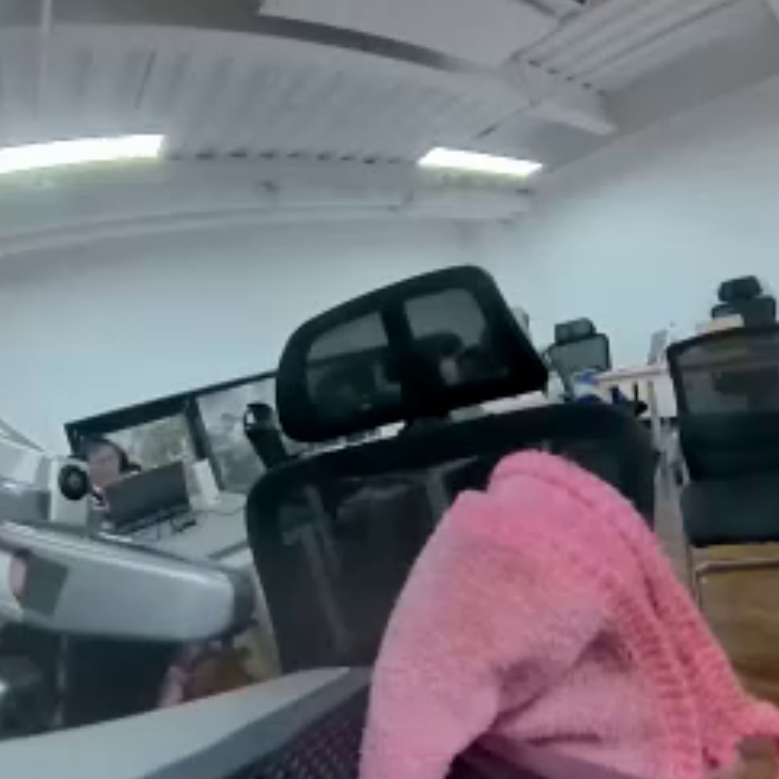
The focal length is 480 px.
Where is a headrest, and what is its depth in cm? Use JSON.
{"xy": [434, 344], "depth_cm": 55.0}
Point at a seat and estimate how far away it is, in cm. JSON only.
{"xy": [745, 418], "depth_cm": 155.2}
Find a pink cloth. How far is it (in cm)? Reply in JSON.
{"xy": [546, 623], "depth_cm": 9.1}
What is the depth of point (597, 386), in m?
3.37
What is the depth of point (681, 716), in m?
0.10
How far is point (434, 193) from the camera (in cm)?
391.7
